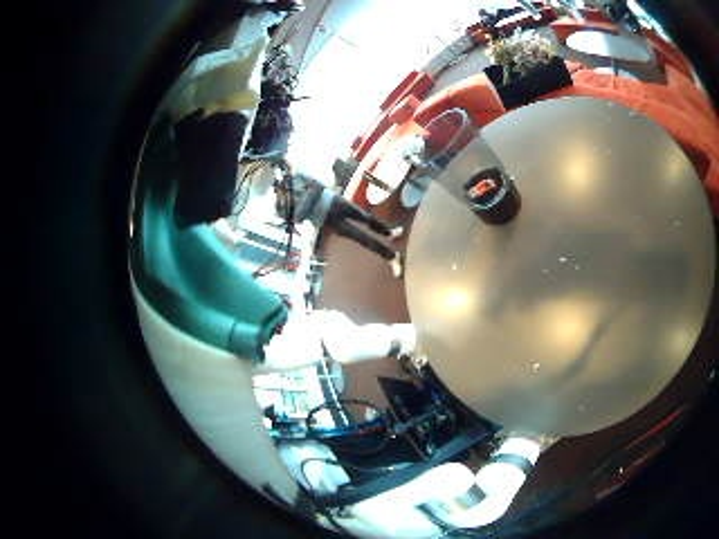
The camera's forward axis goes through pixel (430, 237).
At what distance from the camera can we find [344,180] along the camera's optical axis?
430.0 centimetres

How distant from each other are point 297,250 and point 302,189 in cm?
397.8

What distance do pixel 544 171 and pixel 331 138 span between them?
16.981 feet

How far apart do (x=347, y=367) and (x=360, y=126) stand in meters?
5.463

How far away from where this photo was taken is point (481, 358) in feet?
1.038

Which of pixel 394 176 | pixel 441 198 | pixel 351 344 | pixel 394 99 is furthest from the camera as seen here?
pixel 394 99

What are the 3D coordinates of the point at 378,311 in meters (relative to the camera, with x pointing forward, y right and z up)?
(1.838, -0.626, -0.866)

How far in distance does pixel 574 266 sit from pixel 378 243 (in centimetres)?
171.5

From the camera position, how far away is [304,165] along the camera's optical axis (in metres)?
3.378

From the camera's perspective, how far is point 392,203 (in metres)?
2.424

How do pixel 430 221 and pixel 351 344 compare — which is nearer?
pixel 351 344

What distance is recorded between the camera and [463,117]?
8.55 inches

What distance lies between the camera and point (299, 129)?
3.114 meters

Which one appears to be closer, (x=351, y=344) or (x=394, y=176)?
(x=351, y=344)

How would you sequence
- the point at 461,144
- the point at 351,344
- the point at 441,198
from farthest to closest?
the point at 441,198 > the point at 351,344 > the point at 461,144

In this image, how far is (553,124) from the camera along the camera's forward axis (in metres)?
0.355

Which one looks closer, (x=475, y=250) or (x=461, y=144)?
(x=461, y=144)

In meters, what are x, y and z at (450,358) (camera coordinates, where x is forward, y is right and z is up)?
(0.364, 0.047, -0.302)

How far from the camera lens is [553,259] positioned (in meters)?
0.291

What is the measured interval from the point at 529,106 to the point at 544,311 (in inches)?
24.28

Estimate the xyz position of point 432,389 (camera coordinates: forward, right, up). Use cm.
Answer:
(44.0, 0.2, -50.8)

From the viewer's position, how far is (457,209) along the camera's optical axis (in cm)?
50.9

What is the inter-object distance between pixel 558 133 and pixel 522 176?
173 mm
